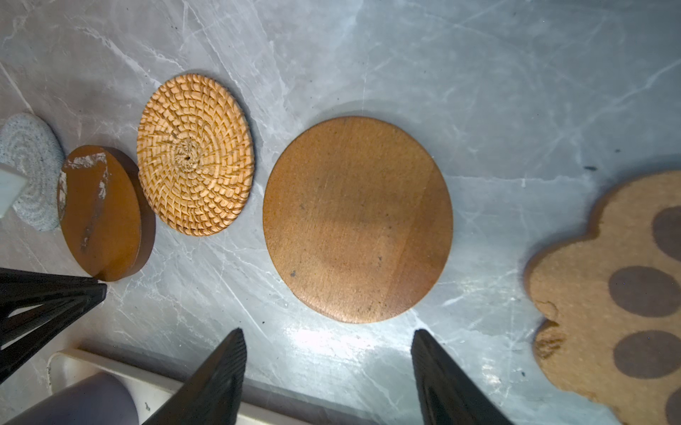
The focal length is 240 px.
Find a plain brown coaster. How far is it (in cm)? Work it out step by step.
Pixel: (358, 222)
Opposite edges: (358, 117), (358, 322)
Size in the image = 322 − 117 = 205 px
True size ≈ 10.8 cm
Distance = focal length × true size ÷ size in the image = 240 × 10.8 ÷ 205 = 12.6 cm
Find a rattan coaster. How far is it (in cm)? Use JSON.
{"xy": [195, 149], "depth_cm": 17.0}
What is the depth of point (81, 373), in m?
0.25
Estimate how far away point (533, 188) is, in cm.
11.4
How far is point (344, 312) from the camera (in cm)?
14.2
